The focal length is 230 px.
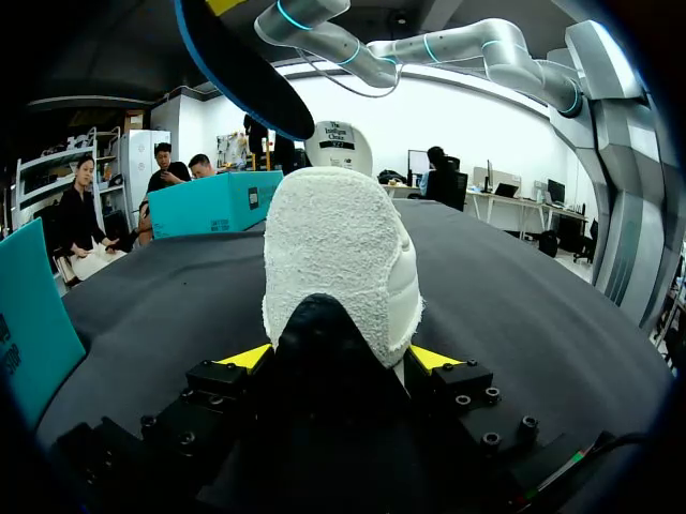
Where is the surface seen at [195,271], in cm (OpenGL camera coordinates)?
(-21.3, -1.3, -28.3)

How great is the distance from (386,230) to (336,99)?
3492mm

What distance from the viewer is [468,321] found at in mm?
172

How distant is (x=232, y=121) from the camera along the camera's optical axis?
2.823 m

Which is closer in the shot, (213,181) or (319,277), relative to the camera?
(319,277)

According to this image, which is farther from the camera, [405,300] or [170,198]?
[170,198]

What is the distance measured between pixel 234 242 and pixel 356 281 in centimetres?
39.3

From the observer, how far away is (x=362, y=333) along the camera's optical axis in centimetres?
8.2

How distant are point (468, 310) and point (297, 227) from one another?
18.3 cm

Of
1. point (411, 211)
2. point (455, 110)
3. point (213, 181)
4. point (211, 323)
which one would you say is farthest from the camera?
point (455, 110)

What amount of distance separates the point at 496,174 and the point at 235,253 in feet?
12.522

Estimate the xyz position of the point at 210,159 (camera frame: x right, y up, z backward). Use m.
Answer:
(-2.182, 1.731, -3.043)

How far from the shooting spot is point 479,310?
7.34 inches

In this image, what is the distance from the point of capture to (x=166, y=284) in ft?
0.791

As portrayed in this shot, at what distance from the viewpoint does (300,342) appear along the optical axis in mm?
80

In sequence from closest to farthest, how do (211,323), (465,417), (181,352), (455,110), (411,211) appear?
(465,417) → (181,352) → (211,323) → (411,211) → (455,110)

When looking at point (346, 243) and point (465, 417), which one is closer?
point (465, 417)

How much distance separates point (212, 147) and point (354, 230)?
13.349 ft

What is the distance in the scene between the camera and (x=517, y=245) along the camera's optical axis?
37.1cm

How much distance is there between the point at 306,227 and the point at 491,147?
3997 mm

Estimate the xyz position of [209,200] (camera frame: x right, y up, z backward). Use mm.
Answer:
(-294, 138, -431)

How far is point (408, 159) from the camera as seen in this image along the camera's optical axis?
111.87 inches

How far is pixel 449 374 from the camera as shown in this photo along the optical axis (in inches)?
2.54
